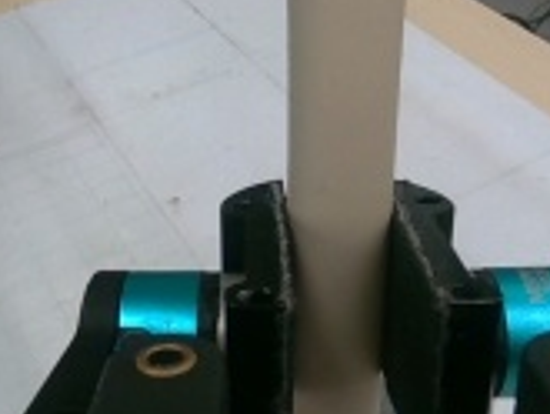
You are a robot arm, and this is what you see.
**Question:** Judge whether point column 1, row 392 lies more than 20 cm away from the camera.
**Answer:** yes

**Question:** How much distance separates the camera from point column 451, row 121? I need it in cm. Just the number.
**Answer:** 48.9

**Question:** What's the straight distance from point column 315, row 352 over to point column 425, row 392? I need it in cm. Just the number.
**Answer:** 1.9

